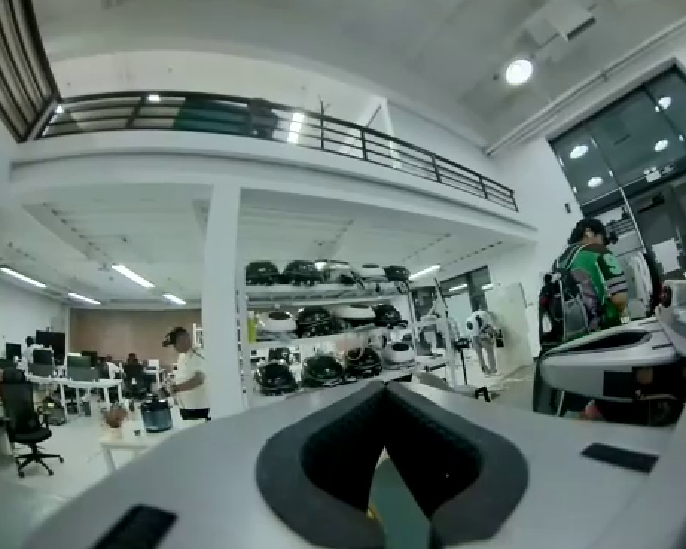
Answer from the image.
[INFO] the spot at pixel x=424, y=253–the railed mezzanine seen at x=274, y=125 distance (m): 3.65
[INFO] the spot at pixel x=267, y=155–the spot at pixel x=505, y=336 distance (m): 5.04
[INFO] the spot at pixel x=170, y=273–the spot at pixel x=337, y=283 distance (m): 3.83
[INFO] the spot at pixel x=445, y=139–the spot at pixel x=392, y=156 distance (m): 1.96
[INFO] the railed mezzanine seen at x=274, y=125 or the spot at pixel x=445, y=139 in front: railed mezzanine seen at x=274, y=125
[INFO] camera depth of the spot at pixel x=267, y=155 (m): 1.73
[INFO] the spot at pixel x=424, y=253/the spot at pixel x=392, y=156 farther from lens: spot at pixel x=424, y=253
